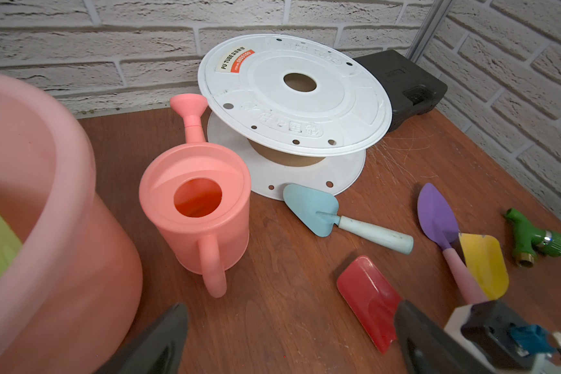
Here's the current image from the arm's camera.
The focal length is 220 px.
Which sits closer to the frame's left border: the yellow spade at [481, 246] or the pink watering can at [196, 182]?
the pink watering can
Suppose the pink watering can at [196, 182] is slid to the right in the camera's view while the gripper stays still. Relative to the gripper, is the pink watering can at [196, 182] moving away from it or toward it?
toward it
